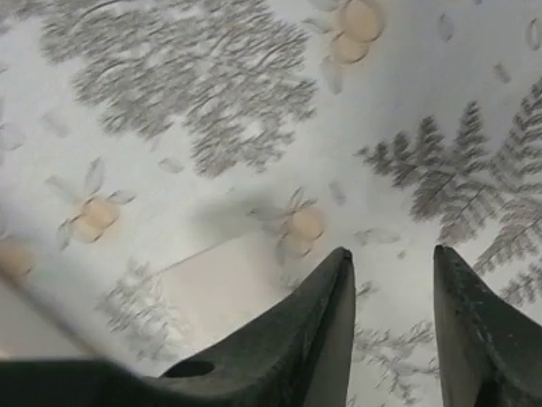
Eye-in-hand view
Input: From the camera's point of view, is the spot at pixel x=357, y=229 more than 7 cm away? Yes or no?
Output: Yes
